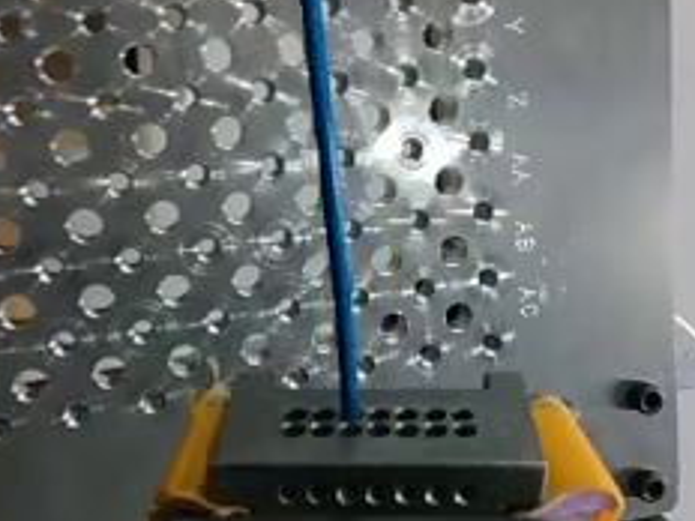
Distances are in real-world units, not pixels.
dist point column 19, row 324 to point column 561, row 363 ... 6.2 in
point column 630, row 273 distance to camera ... 10.9 in
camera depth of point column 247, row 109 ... 9.5 in
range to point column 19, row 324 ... 9.3 in
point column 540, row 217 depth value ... 10.5 in
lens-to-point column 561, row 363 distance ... 10.8 in
